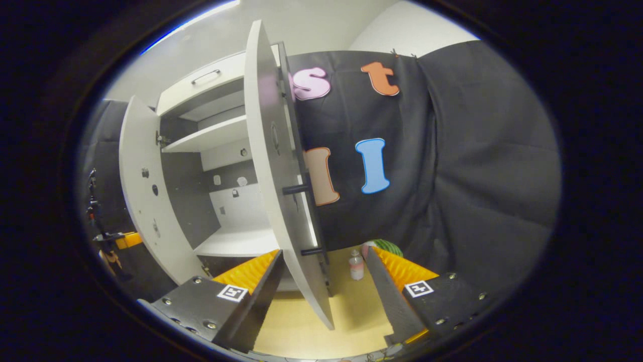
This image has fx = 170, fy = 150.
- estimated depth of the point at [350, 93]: 27.5 in
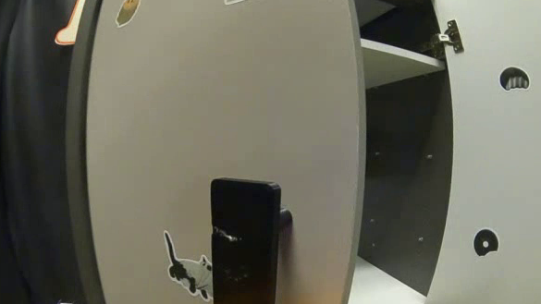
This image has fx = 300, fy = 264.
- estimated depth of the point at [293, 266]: 4.9 in
